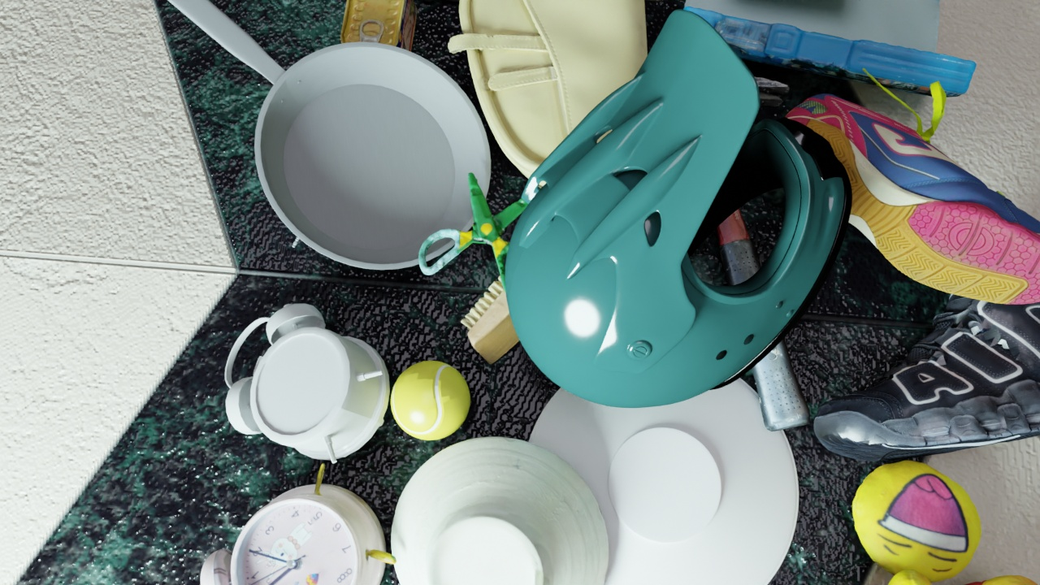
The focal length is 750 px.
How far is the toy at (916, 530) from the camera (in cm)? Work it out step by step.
Edges: (852, 521), (980, 521)
Real span ≈ 10.1 cm
Span in pixels = 980 − 852 = 128 px
Distance from the camera = focal length × real span / span in pixels = 750 × 10.1 / 128 = 59.2 cm
